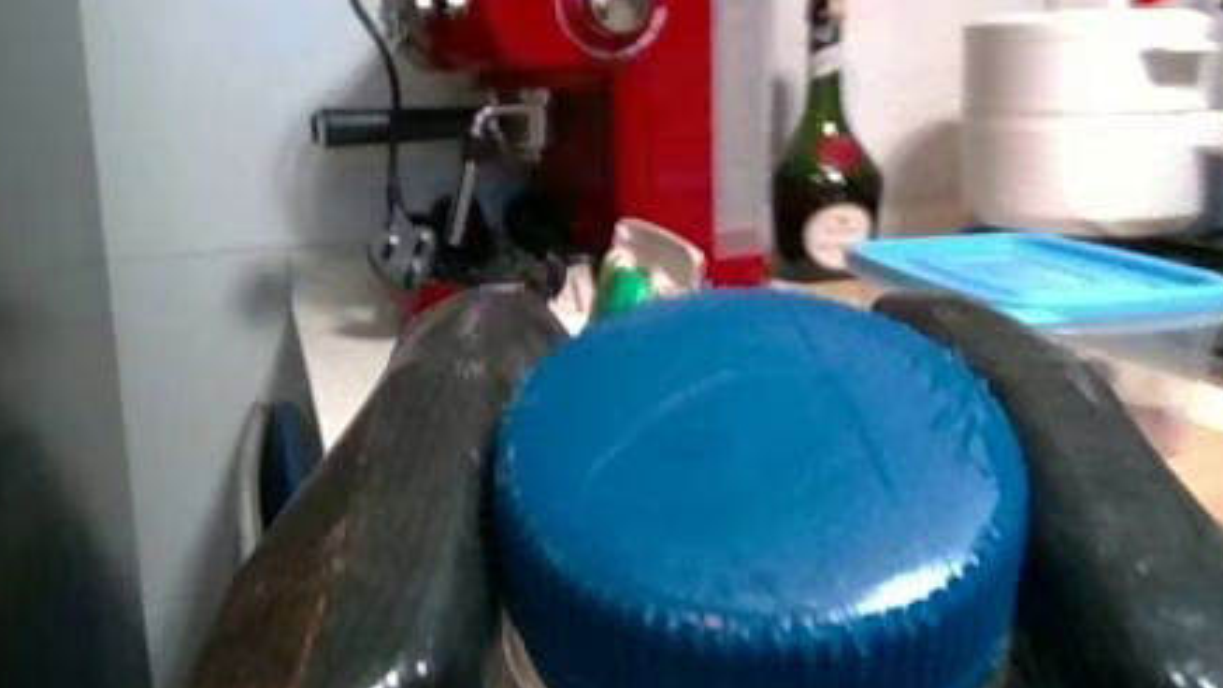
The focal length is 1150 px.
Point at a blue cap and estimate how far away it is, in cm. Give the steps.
Pixel: (761, 490)
Endpoints: (497, 544), (1022, 544)
Span in pixels = 1022 - 497 = 525 px
True span ≈ 2.9 cm
Distance from the camera = focal length × true span / span in pixels = 1150 × 2.9 / 525 = 6.4 cm
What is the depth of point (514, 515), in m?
0.065
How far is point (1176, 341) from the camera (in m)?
0.493
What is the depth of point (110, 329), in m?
0.811
